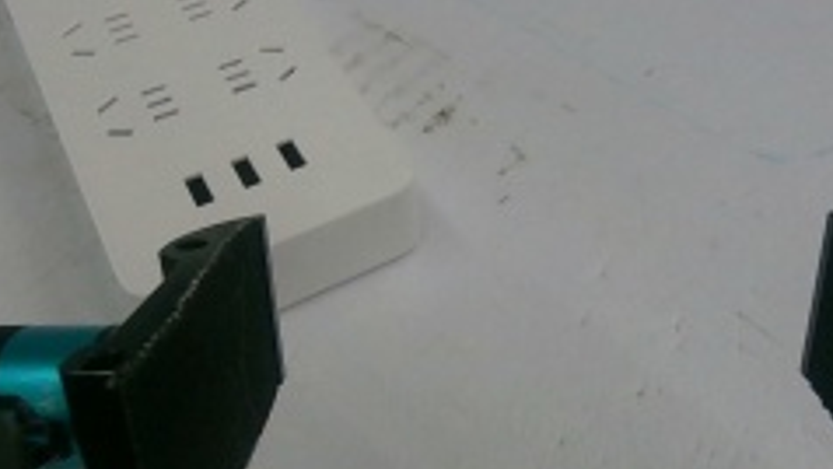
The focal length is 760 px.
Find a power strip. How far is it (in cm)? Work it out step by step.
Location: (218, 127)
Edge pixels: (62, 134), (311, 31)
Apparent size = √((311 − 62)² + (134 − 31)²) = 269 px
Actual size ≈ 8.4 cm
Depth = focal length × actual size ÷ apparent size = 760 × 8.4 ÷ 269 = 23.7 cm
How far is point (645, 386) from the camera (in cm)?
21.7
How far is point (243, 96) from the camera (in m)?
0.24
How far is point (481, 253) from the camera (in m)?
0.24
